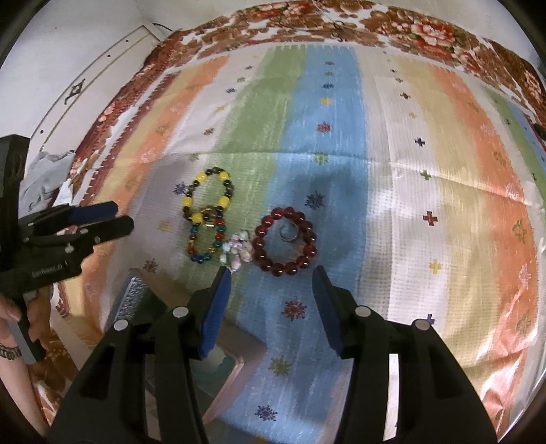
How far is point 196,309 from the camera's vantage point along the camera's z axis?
8.0 centimetres

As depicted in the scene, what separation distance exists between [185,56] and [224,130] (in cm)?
59.4

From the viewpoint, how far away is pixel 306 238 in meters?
0.211

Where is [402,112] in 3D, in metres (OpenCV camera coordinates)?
(0.206, -0.173, 0.252)

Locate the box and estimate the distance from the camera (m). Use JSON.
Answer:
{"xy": [126, 301], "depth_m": 0.168}

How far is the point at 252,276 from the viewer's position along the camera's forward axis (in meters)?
0.213

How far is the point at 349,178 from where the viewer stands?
0.228m

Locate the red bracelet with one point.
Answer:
[285,244]

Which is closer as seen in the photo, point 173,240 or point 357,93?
point 173,240

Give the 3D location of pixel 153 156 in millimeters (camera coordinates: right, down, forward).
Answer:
(-225, -122, 334)

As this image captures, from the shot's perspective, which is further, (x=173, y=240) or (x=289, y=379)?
(x=173, y=240)

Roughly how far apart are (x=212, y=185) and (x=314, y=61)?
35.9 centimetres

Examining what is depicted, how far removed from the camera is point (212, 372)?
0.559ft

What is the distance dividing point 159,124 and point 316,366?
507 millimetres

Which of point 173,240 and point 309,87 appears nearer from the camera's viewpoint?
point 173,240

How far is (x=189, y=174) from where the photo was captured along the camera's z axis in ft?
0.948

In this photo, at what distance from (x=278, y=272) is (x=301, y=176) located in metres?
0.115

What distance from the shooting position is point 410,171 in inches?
8.44

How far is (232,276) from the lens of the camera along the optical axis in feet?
0.714
